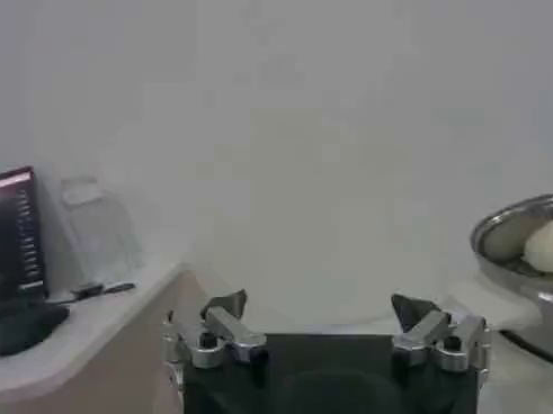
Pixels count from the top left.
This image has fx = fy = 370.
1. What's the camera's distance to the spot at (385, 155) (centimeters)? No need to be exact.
66 cm
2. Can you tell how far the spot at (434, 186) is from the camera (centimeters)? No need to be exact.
65 cm
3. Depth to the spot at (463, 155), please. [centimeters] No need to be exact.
64 cm
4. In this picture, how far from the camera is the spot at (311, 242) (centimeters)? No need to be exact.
71 cm
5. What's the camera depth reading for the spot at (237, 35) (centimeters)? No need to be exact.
66 cm
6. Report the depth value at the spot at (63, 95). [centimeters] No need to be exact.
73 cm
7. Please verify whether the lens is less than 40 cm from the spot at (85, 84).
no
